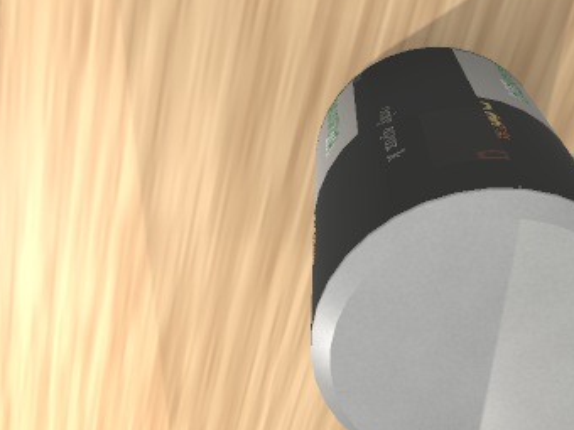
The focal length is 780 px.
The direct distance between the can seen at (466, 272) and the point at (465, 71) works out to 8.3 centimeters.
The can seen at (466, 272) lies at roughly 14.8 centimeters from the camera.
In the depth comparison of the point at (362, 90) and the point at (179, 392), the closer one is the point at (362, 90).
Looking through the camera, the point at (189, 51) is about 24.4 centimeters away.
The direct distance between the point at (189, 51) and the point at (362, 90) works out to 5.6 centimeters.
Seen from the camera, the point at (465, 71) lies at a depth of 21.2 centimeters.
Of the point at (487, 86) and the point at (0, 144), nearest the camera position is the point at (487, 86).
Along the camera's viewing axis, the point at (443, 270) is 14.8 centimeters out.
